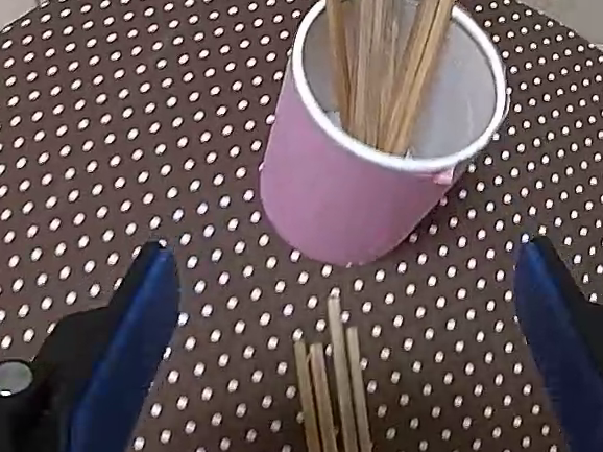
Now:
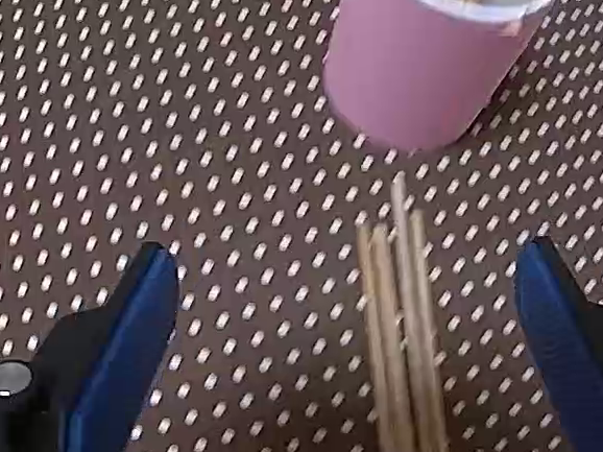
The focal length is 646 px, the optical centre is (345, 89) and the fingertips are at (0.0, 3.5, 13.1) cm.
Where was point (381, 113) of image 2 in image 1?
[315, 238]
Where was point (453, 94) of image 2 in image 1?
[386, 224]
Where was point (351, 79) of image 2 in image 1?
[285, 207]
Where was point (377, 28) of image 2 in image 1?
[308, 171]
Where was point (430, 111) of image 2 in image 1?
[364, 237]
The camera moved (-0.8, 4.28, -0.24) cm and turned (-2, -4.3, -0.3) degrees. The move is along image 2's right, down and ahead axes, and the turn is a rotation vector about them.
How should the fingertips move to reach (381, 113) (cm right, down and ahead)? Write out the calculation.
Match in image 1: (315, 238)
Lens distortion: small
Without the rotation = (315, 238) rotated by (2, 4.3, 0.3) degrees = (363, 214)
Disparity in y = 214 - 113 = 101 px
Pixels from centre = 214 - 89 = 125 px
Depth = (focal length × move down - pixels from centre × move ahead) / disparity = (646 × 4.28 - 125 × (-0.24)) / 101 = (2764.88 - (-30)) / 101 = 2794.88 / 101 = 27.7 cm
Right of the camera = (x - centre x) × depth / focal length = (381 - 345) × 27.7 / 646 = 1.5 cm
Down from the camera = (y - centre y) × depth / focal length = (113 - 89) × 27.7 / 646 = 1.0 cm
Offset = (right, down, depth) - fingertips = (1.5, 1.0, 27.7) - (0.0, 3.5, 13.1) = (1.5, -2.5, 14.6) cm
If I closed now, would that point be between the fingertips? no
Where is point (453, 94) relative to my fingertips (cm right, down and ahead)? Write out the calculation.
Match in image 1: (386, 224)
Lens distortion: small
Without the rotation = (386, 224) rotated by (2, 4.3, 0.3) degrees = (434, 202)
Disparity in y = 202 - 94 = 108 px
Pixels from centre = 202 - 89 = 113 px
Depth = (focal length × move down - pixels from centre × move ahead) / disparity = (646 × 4.28 - 113 × (-0.24)) / 108 = (2764.88 - (-27.12)) / 108 = 2792 / 108 = 25.9 cm
Right of the camera = (x - centre x) × depth / focal length = (453 - 345) × 25.9 / 646 = 4.3 cm
Down from the camera = (y - centre y) × depth / focal length = (94 - 89) × 25.9 / 646 = 0.2 cm
Offset = (right, down, depth) - fingertips = (4.3, 0.2, 25.9) - (0.0, 3.5, 13.1) = (4.3, -3.3, 12.8) cm
If I closed now, would that point be between the fingertips? no
